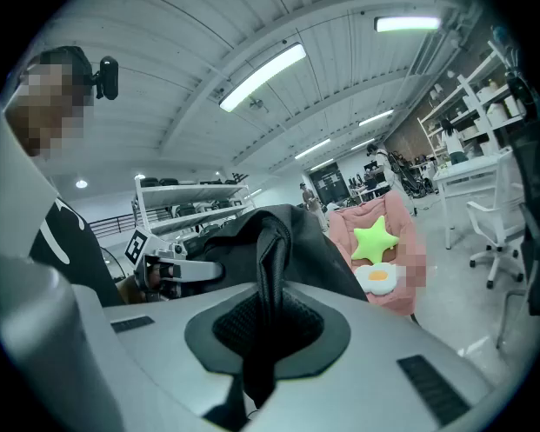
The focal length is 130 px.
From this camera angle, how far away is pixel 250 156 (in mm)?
3399

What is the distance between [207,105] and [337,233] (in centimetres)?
248.5

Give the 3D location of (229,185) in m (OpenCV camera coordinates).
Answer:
(-0.809, -0.604, 2.503)

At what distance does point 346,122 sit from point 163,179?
512.3 centimetres

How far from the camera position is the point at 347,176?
17.928 feet

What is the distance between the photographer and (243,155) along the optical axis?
334.1 cm

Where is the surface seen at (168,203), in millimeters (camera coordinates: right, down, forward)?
(-1672, -202, 1845)

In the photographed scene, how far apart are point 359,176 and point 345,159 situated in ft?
11.322

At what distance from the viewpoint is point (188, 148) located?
227.8 cm

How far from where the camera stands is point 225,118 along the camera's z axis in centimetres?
200.8

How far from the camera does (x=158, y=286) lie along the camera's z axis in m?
0.175

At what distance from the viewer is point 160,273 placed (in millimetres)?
171

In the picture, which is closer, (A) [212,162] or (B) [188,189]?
(B) [188,189]

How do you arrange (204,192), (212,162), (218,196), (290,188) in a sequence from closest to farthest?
(204,192) → (218,196) → (212,162) → (290,188)

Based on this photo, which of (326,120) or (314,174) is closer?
(326,120)

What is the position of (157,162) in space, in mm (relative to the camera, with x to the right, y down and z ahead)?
(-2251, -1067, 2064)

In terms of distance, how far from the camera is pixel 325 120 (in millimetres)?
3057

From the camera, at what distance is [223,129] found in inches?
88.25

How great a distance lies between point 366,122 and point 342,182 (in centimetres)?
281.5

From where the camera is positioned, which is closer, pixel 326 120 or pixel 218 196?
pixel 218 196

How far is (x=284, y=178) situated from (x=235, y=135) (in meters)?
3.176

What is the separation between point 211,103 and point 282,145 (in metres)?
2.546

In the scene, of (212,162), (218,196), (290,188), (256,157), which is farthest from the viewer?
(290,188)
